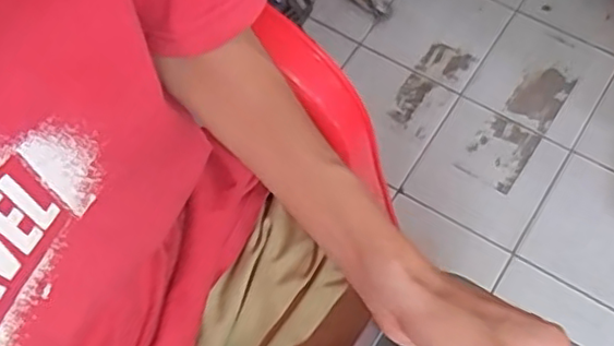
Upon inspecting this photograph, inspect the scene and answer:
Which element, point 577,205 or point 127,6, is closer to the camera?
point 127,6

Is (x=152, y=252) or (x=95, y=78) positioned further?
(x=152, y=252)

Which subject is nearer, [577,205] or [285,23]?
[285,23]

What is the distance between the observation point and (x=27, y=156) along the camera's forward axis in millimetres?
369

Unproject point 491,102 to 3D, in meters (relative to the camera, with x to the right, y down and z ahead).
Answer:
(0.320, -0.123, 1.143)

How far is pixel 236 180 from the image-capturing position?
0.521 metres

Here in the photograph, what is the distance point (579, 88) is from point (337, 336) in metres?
0.869

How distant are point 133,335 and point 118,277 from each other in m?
0.043

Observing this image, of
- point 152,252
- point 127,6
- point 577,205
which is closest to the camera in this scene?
point 127,6

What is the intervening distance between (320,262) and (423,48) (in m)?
0.815

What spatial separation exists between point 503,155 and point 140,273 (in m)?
0.760

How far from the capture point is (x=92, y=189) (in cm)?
41.6

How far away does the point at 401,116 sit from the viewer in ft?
3.790

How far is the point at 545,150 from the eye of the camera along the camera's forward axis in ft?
3.574

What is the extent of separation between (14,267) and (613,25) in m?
1.173

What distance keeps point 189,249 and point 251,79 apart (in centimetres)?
15.2

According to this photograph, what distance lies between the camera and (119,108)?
40.1 centimetres

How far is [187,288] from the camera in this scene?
1.578ft

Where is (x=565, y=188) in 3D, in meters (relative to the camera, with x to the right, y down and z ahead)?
(0.421, 0.025, 1.062)

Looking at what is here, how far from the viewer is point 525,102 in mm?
1141

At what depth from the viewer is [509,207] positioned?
3.465ft

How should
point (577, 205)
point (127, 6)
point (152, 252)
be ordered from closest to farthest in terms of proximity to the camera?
point (127, 6) → point (152, 252) → point (577, 205)

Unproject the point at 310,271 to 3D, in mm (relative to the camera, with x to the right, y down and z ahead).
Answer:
(4, 71, 495)
